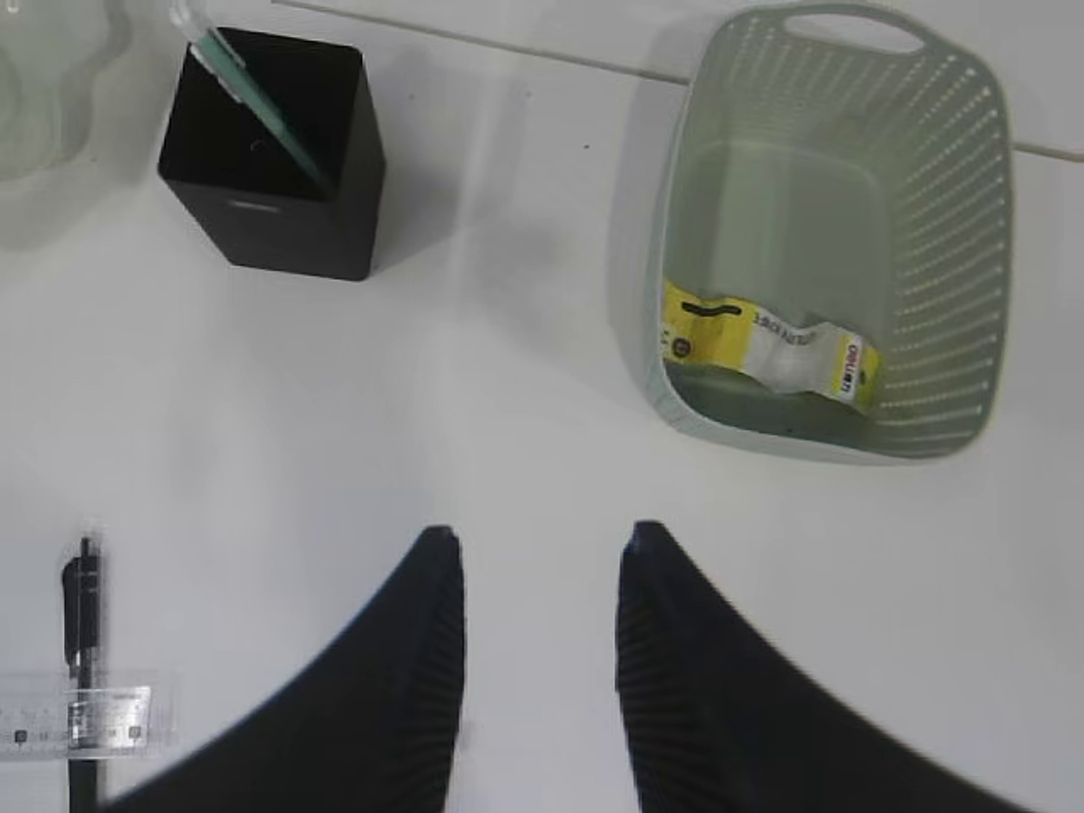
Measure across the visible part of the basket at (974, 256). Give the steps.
True size ≈ 16.1 cm
Edges: (656, 203), (1011, 258)
Apparent size = √((1011 − 656)² + (258 − 203)²) = 359 px
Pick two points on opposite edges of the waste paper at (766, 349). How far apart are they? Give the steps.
True size ≈ 3.6 cm
Edges: (758, 381), (775, 316)
Apparent size = √((775 − 758)² + (381 − 316)²) = 67 px
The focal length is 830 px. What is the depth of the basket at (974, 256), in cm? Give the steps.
Depth = focal length × true size / apparent size = 830 × 16.1 / 359 = 37.2 cm
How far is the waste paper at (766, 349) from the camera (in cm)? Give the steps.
Depth = focal length × true size / apparent size = 830 × 3.6 / 67 = 44.6 cm
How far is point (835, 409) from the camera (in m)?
0.441
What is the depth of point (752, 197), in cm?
46.8
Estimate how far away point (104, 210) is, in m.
0.447
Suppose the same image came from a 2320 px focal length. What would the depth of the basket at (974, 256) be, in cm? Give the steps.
Depth = focal length × true size / apparent size = 2320 × 16.1 / 359 = 104.0 cm
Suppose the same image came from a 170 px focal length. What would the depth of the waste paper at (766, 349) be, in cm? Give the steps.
Depth = focal length × true size / apparent size = 170 × 3.6 / 67 = 9.1 cm
